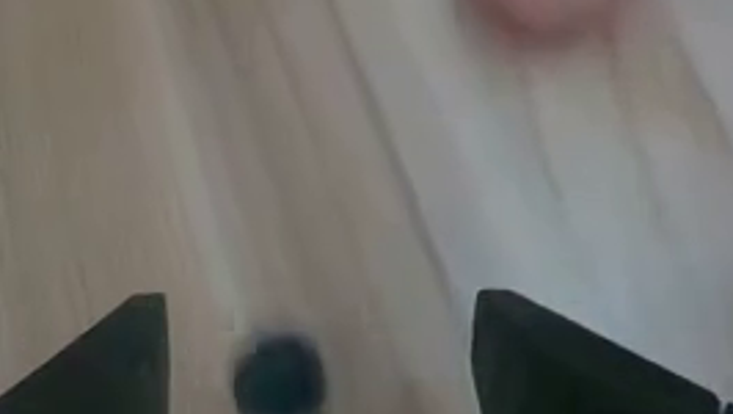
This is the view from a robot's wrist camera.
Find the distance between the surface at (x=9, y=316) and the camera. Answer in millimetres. 146 mm.
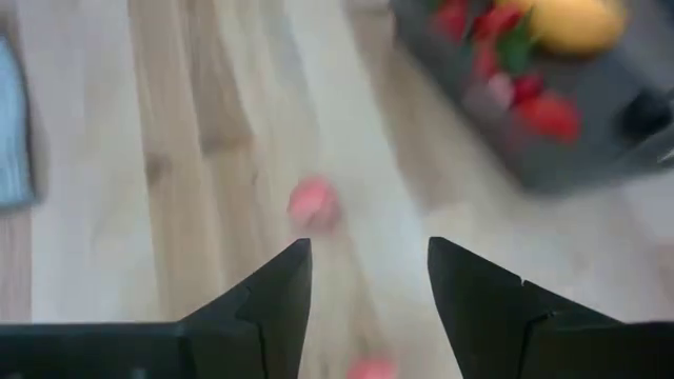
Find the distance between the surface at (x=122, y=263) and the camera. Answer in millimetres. 229 mm.
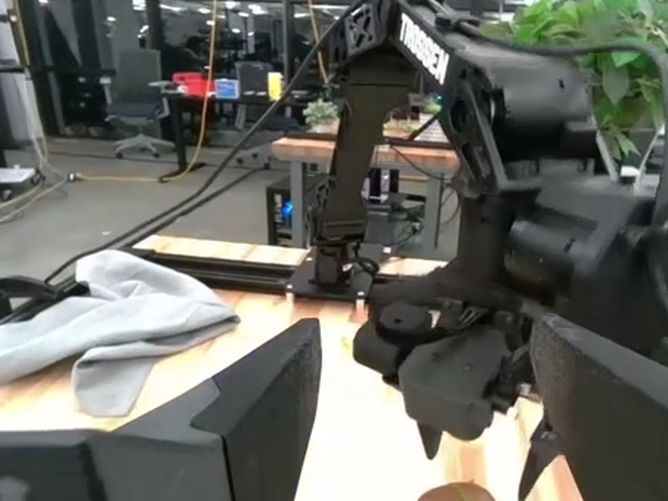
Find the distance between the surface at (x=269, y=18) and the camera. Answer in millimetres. 4675 mm.
